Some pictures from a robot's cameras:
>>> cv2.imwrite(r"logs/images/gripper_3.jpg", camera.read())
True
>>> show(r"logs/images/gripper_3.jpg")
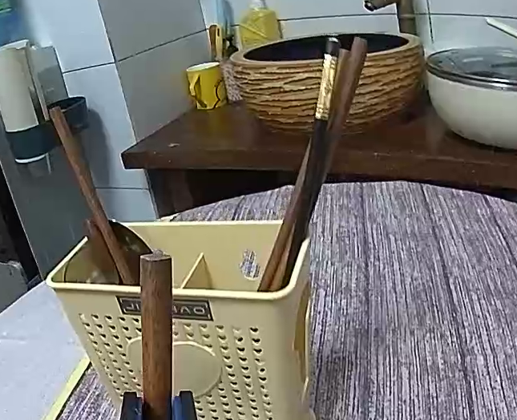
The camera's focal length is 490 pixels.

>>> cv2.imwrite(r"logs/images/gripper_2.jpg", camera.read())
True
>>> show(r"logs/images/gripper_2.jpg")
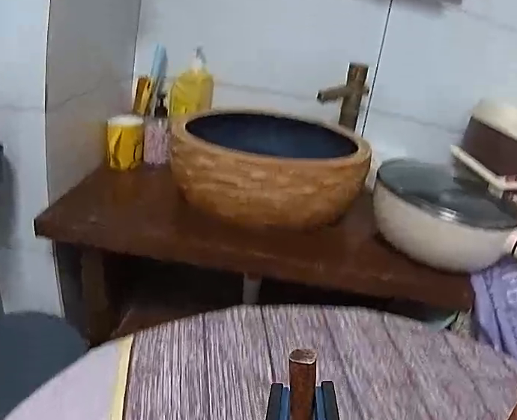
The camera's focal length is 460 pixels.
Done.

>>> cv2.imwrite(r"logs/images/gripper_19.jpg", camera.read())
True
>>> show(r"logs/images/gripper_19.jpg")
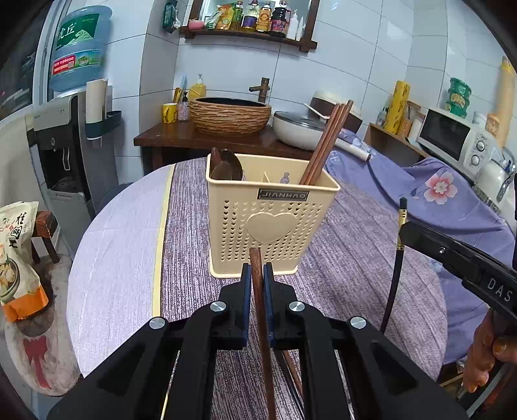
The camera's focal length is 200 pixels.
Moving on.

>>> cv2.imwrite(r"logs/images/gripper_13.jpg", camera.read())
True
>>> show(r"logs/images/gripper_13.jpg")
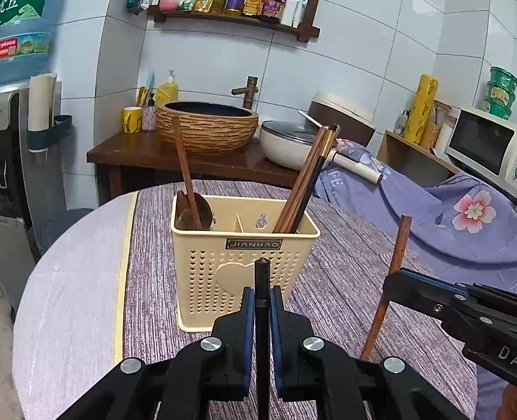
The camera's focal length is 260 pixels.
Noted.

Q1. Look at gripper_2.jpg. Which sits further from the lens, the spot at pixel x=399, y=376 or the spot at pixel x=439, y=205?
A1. The spot at pixel x=439, y=205

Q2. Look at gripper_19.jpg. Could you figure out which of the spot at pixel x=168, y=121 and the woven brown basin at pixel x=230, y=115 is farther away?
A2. The spot at pixel x=168, y=121

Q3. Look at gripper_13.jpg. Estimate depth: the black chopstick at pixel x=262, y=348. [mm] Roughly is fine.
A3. About 106 mm

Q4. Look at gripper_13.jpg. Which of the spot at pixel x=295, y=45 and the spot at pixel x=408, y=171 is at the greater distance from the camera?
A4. The spot at pixel x=408, y=171

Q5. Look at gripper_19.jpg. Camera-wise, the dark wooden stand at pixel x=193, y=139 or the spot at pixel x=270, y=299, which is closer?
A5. The spot at pixel x=270, y=299

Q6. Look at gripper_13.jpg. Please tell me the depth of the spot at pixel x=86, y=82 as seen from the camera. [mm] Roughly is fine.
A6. About 683 mm

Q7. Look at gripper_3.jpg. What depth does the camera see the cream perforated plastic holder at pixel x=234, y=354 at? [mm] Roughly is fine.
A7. About 249 mm

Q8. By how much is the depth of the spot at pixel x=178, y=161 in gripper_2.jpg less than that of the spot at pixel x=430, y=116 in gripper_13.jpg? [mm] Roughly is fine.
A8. 220 mm

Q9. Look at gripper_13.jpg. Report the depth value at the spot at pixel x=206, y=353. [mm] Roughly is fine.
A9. About 73 mm

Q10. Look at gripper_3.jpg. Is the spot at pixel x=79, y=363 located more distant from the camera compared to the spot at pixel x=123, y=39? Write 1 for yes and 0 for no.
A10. 0

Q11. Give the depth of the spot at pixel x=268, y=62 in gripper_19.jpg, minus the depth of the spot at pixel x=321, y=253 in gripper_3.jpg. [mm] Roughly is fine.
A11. 338 mm

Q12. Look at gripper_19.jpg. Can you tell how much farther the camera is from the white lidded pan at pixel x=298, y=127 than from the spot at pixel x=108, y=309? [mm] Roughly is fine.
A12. About 535 mm

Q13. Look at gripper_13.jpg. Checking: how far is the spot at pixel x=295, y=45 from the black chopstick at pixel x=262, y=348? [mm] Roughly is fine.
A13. About 1255 mm

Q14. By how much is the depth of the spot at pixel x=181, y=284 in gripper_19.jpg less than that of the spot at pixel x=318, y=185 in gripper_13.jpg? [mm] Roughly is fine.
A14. 616 mm

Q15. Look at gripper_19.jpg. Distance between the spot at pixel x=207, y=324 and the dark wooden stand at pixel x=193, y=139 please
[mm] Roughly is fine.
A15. About 788 mm

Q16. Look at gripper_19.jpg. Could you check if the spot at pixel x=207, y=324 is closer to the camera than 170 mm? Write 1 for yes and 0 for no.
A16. 1

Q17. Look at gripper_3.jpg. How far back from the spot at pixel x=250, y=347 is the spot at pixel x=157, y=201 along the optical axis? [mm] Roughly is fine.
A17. About 873 mm

